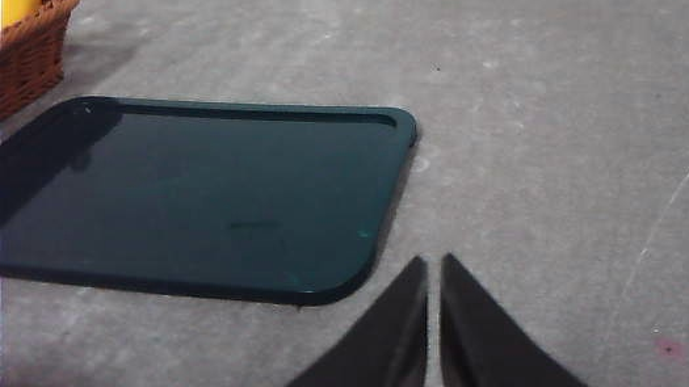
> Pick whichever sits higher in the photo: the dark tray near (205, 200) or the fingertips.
the dark tray near (205, 200)
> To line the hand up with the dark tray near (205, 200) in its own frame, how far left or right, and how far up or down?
left: 12.7 cm / down: 8.4 cm
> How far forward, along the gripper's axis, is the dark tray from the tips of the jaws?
19.4 cm
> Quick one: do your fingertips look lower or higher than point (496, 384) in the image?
higher
